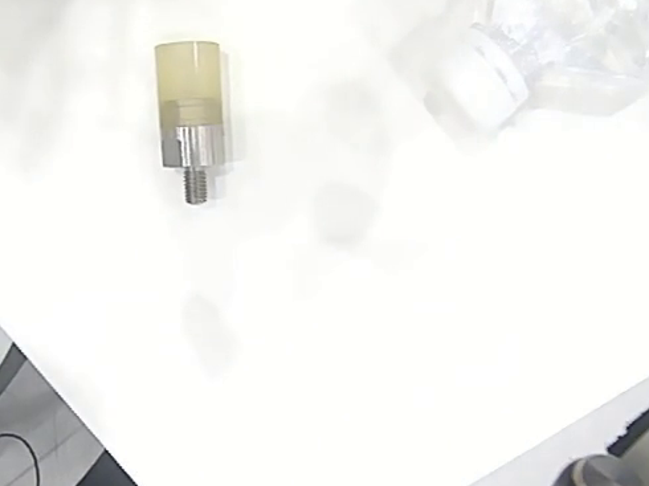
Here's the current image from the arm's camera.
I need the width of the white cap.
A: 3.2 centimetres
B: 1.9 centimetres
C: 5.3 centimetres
A: 3.2 centimetres
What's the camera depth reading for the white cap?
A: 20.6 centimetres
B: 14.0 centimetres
A: 20.6 centimetres
